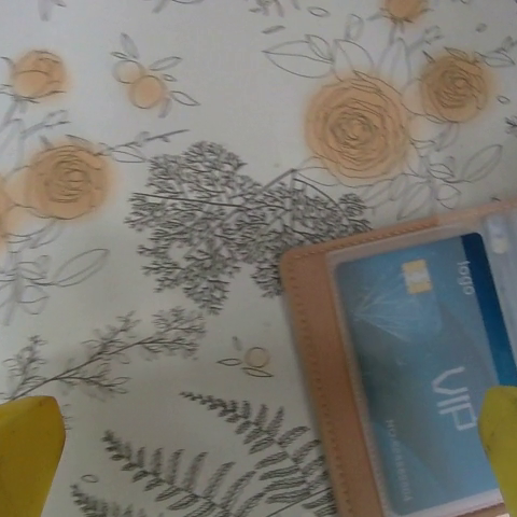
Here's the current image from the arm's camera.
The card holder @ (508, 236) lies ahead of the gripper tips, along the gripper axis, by 7.5 cm.
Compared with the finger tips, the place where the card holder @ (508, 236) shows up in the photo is higher.
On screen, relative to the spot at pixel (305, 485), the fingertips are higher.
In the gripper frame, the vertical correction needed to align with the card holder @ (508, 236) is 1.1 cm up.
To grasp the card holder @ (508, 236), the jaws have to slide right.
